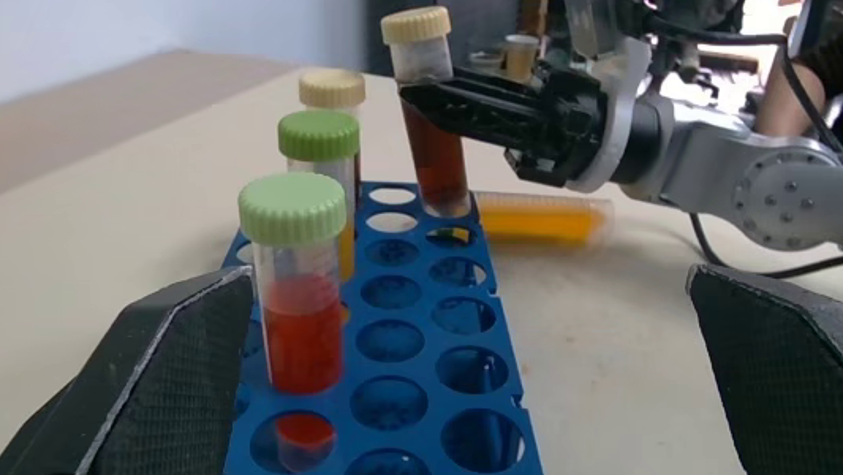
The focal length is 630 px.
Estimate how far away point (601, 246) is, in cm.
41.3
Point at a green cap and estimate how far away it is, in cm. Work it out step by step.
Pixel: (285, 208)
Edge pixels: (239, 209), (345, 209)
Size in pixels = 345 − 239 = 106 px
Real size ≈ 3.3 cm
Distance = focal length × real size / size in pixels = 630 × 3.3 / 106 = 19.6 cm
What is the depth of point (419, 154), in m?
0.33
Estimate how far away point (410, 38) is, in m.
0.29
